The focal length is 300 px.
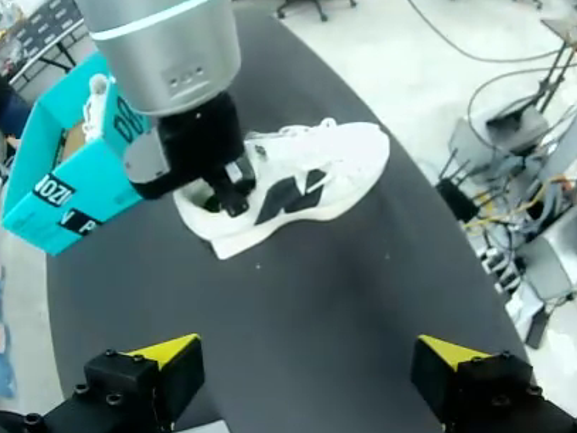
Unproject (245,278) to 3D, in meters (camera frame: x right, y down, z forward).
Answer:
(-0.057, 0.082, 0.387)

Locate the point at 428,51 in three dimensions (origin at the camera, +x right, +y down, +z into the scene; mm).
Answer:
(936, -1144, 1668)

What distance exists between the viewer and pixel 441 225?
14.49 inches

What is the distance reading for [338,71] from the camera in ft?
5.478

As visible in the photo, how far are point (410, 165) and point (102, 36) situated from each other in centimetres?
41.3

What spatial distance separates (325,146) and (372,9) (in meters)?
2.446

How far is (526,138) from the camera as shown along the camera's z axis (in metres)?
0.874

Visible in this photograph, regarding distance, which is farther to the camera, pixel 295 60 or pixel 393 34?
pixel 393 34

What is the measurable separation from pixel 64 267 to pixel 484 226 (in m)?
1.286

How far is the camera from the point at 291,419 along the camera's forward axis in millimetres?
297

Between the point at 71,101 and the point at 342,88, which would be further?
the point at 71,101

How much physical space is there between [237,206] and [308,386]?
0.223 m

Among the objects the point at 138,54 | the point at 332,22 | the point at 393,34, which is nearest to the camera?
the point at 138,54

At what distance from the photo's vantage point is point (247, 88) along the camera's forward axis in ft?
1.850

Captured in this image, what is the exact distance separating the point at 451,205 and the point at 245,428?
41.19 inches

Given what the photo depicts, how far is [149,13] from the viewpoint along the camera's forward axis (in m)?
0.118

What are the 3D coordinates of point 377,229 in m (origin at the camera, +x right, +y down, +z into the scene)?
(0.118, 0.017, 0.383)

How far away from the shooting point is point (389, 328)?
0.324 metres

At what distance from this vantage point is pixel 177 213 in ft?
1.497

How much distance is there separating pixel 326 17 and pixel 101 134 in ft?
7.373

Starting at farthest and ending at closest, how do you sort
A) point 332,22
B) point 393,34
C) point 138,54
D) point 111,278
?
1. point 332,22
2. point 393,34
3. point 111,278
4. point 138,54

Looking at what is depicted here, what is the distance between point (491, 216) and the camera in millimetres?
960

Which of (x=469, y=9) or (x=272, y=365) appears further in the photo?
(x=469, y=9)
